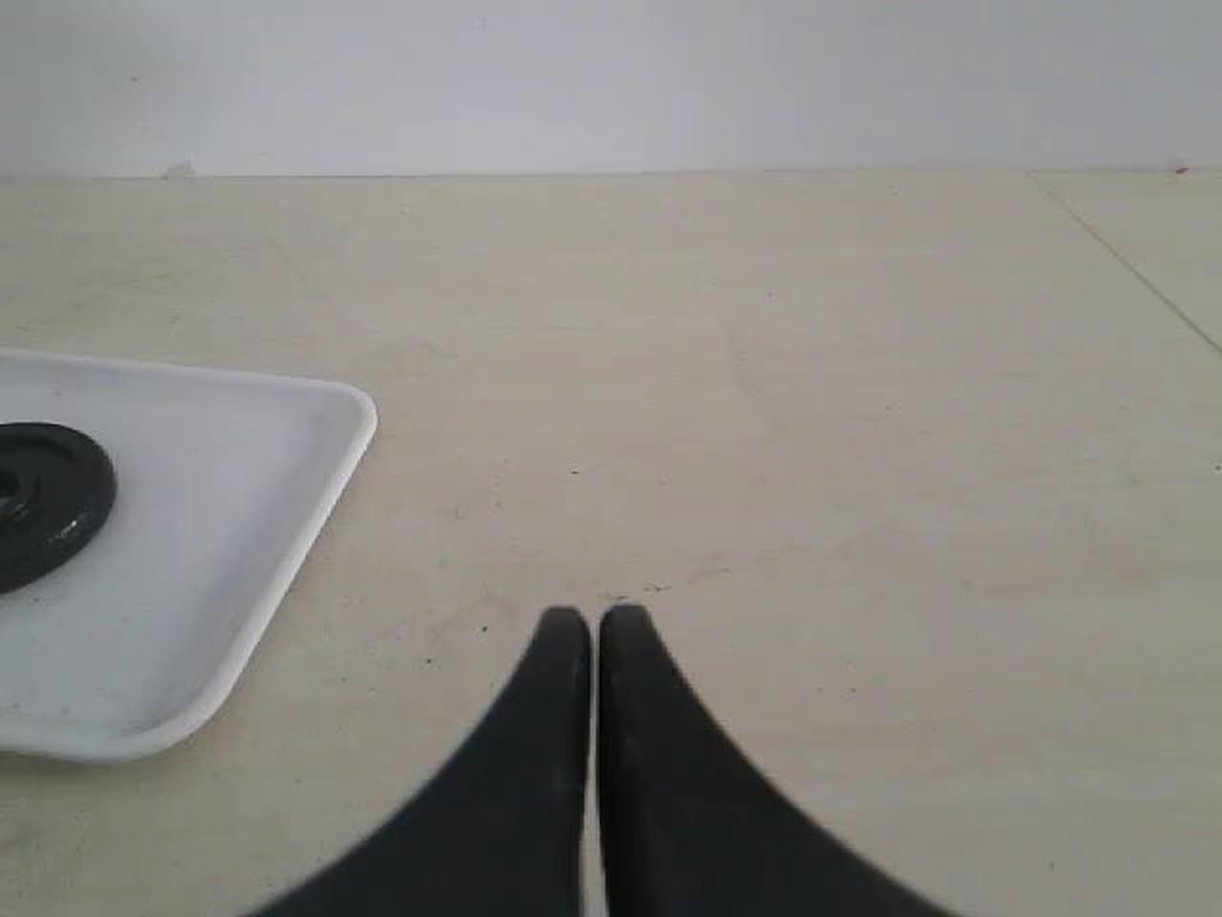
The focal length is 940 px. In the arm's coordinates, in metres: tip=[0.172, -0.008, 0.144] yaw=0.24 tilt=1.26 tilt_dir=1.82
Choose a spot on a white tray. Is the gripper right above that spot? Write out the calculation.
White tray: at (125, 648)
Spot straight below the gripper: below the picture
Error right in the picture ~ -0.160 m
Error up in the picture ~ 0.129 m
Picture right, in the arm's axes = (cos(yaw), sin(yaw)) = (cos(0.24), sin(0.24)) = (0.971, 0.238)
Picture up, in the arm's axes = (-sin(yaw), cos(yaw)) = (-0.238, 0.971)
Move = error right * picture right + error up * picture up = -0.160 * (0.971, 0.238) + 0.129 * (-0.238, 0.971) = (-0.186, 0.087) m
Goal = tip + move = (0.172, -0.008) + (-0.186, 0.087) = (-0.014, 0.079) m
Distance to move = sqrt((-0.186)**2 + 0.087**2) = 0.205 m
Lined up (within 0.02 m)? 0.205 >= 0.02, so no
